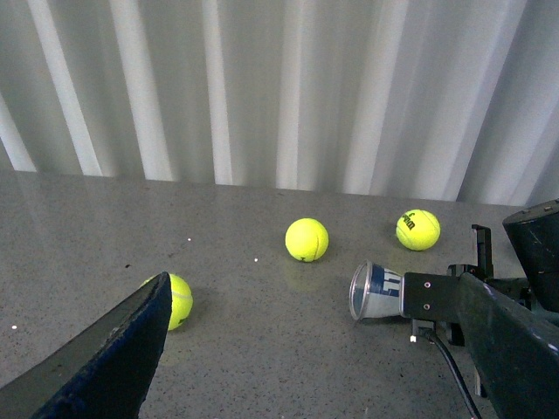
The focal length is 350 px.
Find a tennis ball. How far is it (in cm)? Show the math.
Pixel: (307, 235)
Edges: (307, 218), (307, 261)
Apparent span = 261 - 218 = 43 px
Physical span ~ 6.5 cm
Distance = focal length * physical span / apparent span = 350 * 6.5 / 43 = 52.9 cm
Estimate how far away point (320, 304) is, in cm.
47.5
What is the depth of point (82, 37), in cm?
62.6
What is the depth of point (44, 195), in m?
0.686
